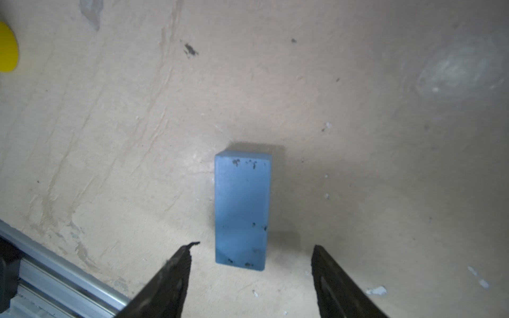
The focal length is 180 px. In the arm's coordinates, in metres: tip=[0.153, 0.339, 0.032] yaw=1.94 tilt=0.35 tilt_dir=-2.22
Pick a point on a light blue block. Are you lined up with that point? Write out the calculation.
Light blue block: at (241, 211)
Where the gripper would land: (251, 254)
Error right in the image ≈ -0.005 m
Error up in the image ≈ 0.024 m
Image right, in the arm's axes = (cos(yaw), sin(yaw)) = (cos(1.94), sin(1.94)) = (-0.361, 0.933)
Image up, in the arm's axes = (-sin(yaw), cos(yaw)) = (-0.933, -0.361)
Move = error right * image right + error up * image up = -0.005 * (-0.361, 0.933) + 0.024 * (-0.933, -0.361) = (-0.021, -0.013) m
New position = tip + move = (0.153, 0.339) + (-0.021, -0.013) = (0.132, 0.326) m
Length of the move = sqrt((-0.021)^2 + (-0.013)^2) = 0.025 m
Lined up (within 0.02 m)? 0.025 >= 0.02, so no
